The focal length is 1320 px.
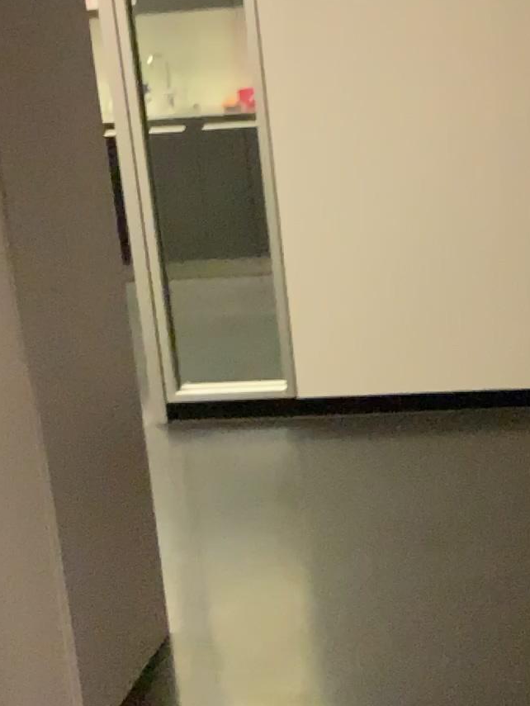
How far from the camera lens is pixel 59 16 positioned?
2600mm

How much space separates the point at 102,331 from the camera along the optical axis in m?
2.78

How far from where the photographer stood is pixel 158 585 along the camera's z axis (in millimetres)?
3054

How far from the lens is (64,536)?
2586mm

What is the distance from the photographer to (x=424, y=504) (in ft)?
12.1

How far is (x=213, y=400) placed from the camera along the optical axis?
188 inches

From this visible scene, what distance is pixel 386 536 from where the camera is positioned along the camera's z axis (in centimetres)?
350

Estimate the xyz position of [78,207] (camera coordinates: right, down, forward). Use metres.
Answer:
(-0.37, -0.29, 2.66)

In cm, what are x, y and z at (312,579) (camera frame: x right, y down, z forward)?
(12, 56, 328)

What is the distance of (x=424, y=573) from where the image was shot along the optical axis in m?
3.24

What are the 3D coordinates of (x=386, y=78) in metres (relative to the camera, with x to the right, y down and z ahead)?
(0.40, -0.89, 4.26)

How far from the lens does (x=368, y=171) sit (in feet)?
14.3
